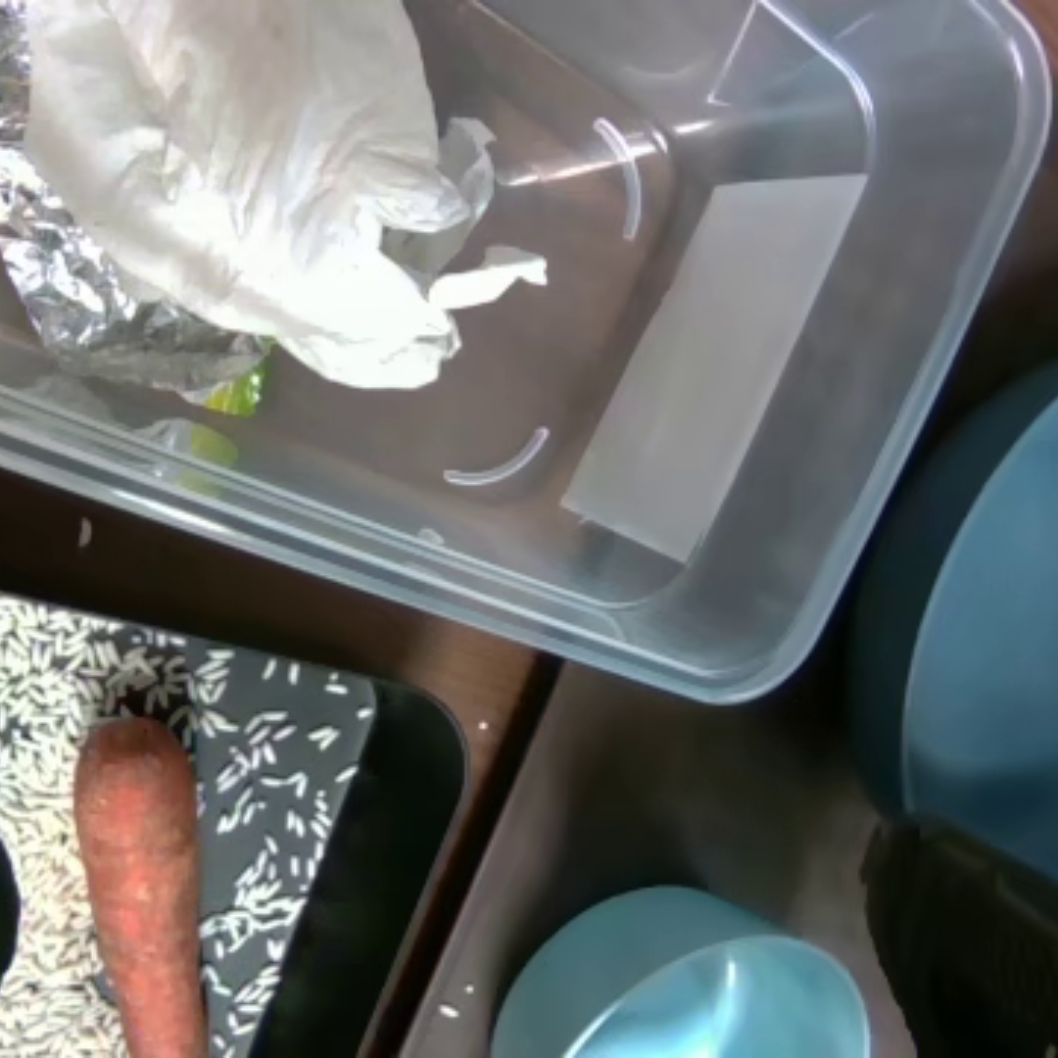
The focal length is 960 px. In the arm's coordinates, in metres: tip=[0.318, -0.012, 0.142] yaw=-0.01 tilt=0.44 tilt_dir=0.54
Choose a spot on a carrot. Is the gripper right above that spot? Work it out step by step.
Carrot: at (136, 789)
Going straight down, the gripper lands at: (199, 535)
Error right in the image ≈ -0.020 m
Error up in the image ≈ -0.050 m
Image right, in the arm's axes = (cos(yaw), sin(yaw)) = (cos(-0.01), sin(-0.01)) = (1.000, -0.010)
Image up, in the arm's axes = (-sin(yaw), cos(yaw)) = (0.010, 1.000)
Move = error right × image right + error up × image up = -0.020 × (1.000, -0.010) + (-0.050) × (0.010, 1.000) = (-0.021, -0.050) m
Goal = tip + move = (0.318, -0.012) + (-0.021, -0.050) = (0.297, -0.062) m
Length of the move = √((-0.021)² + (-0.050)²) = 0.054 m
Lined up (within 0.02 m)? 0.054 ≥ 0.02, so no
